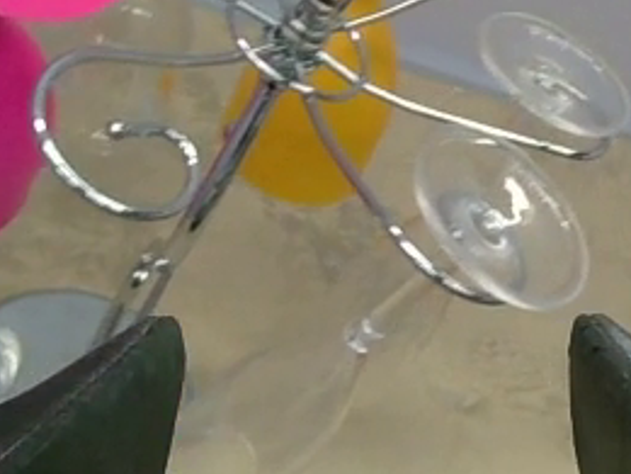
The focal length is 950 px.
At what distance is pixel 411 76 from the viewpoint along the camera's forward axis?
2.975 ft

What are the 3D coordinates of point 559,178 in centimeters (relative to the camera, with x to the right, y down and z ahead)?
(24.3, -5.8, 91.6)

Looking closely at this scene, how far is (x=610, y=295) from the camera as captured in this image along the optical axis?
85.0cm

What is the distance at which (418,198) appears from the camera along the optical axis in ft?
0.89

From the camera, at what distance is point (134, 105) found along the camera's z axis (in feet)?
2.38

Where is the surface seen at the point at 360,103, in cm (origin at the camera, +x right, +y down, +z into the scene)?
(2.2, -6.4, 44.7)

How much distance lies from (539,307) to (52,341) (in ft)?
1.22

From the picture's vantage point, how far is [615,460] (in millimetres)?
111

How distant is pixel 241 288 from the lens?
0.68m

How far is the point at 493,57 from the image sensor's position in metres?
0.35

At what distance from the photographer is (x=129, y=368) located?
12.5 cm

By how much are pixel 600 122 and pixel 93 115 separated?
442 millimetres

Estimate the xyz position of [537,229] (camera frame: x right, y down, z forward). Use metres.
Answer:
(0.072, -0.002, 0.300)

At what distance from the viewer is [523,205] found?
11.95 inches
